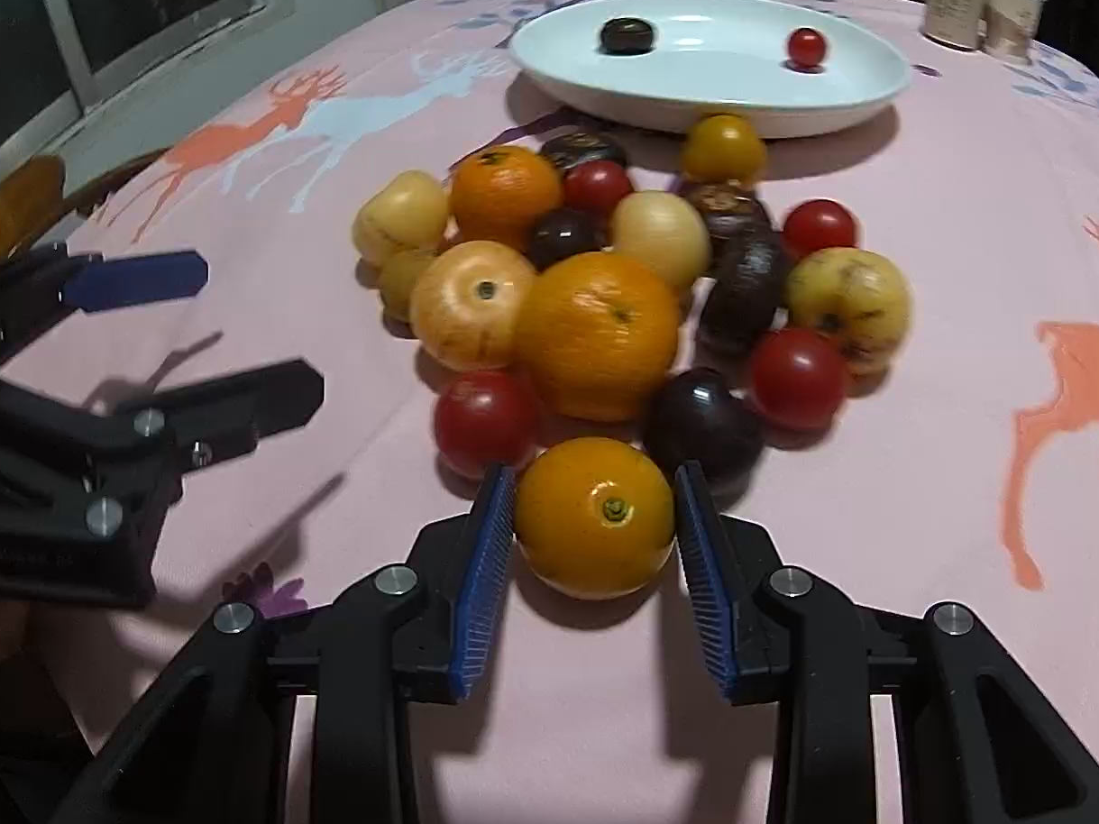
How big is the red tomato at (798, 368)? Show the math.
Actual size ≈ 2.9 cm
Endpoints: (798, 327), (798, 429)
Apparent size = 429 - 327 = 102 px
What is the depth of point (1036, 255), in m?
0.203
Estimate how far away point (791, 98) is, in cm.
30.2
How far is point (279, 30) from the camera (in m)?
1.122
